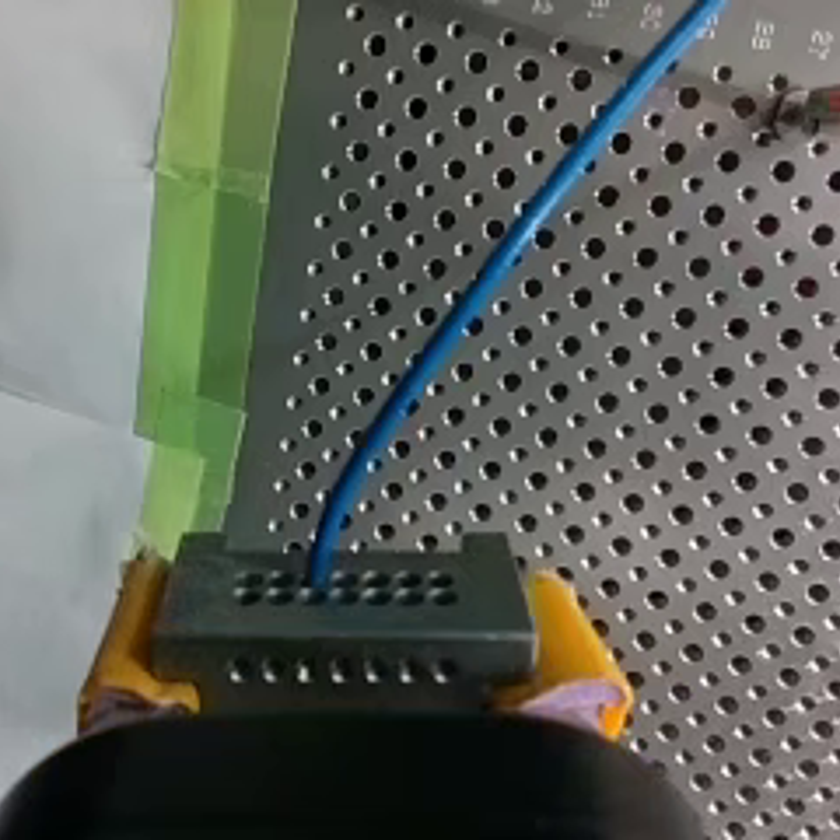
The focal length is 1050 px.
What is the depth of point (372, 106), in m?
0.422
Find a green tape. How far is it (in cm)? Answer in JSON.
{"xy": [229, 43], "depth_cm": 42.7}
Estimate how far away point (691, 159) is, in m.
0.401
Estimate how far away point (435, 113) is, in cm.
41.7
